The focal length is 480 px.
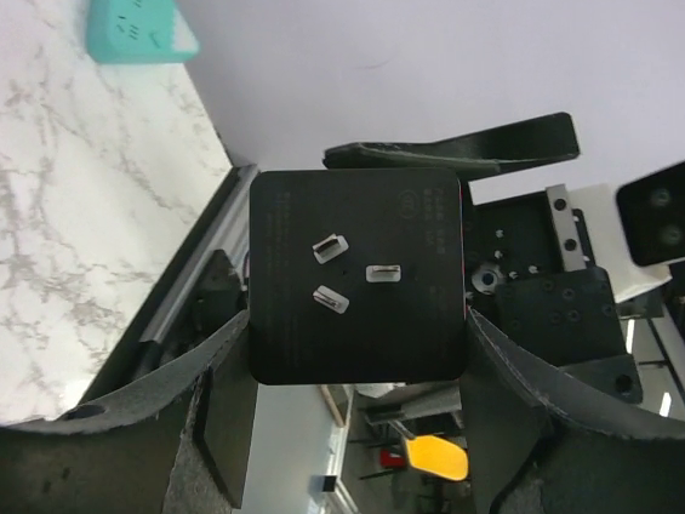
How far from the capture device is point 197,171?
0.632 metres

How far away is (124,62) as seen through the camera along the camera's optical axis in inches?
19.81

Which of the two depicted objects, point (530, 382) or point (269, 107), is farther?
point (269, 107)

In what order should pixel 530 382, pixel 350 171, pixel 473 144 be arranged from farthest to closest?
pixel 473 144
pixel 350 171
pixel 530 382

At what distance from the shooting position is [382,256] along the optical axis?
0.127 meters

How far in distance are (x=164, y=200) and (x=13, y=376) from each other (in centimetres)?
25.2

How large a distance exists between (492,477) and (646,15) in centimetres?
67.9

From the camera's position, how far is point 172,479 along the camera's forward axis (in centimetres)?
7.4

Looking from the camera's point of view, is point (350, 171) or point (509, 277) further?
point (509, 277)

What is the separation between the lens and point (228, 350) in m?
0.106

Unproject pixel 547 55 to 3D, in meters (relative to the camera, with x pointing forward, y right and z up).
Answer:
(0.616, 0.273, 0.269)

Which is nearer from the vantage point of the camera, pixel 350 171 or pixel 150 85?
pixel 350 171

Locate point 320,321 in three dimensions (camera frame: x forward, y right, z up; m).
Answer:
(0.126, -0.006, -0.017)

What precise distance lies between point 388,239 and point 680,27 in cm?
66.7

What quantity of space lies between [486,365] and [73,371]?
412 millimetres

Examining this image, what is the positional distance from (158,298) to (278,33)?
0.393 meters

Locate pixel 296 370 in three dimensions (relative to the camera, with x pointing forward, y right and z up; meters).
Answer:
(0.125, -0.012, -0.030)

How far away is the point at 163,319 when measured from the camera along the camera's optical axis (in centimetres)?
53.0

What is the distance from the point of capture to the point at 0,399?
351 millimetres

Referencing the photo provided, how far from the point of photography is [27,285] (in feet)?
1.255

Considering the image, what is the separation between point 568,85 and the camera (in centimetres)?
63.7

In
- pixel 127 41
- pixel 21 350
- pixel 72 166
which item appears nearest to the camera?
pixel 21 350

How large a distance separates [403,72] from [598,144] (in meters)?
0.311
